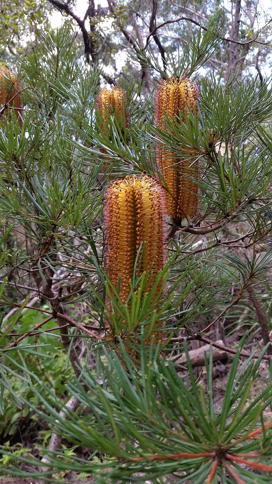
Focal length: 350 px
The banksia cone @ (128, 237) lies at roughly 15.3 in from the camera.
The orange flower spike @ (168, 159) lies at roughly 19.9 in from the camera.
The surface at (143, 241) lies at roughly 14.9 in from the camera.
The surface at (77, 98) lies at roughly 25.0 in from the camera.
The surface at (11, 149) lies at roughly 17.7 in from the camera.
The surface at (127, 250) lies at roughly 15.2 in from the camera.
